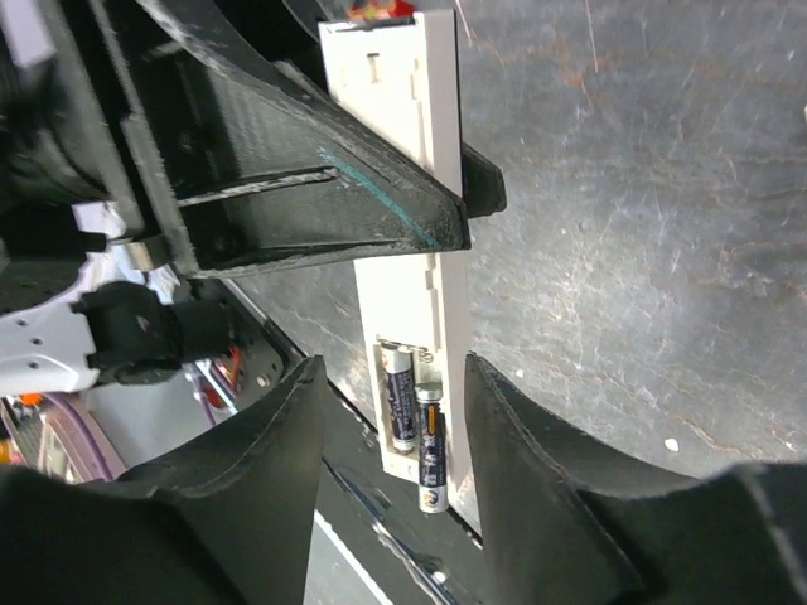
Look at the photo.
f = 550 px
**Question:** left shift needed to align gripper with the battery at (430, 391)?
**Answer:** No

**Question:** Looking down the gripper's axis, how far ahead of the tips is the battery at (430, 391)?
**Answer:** 0.007 metres

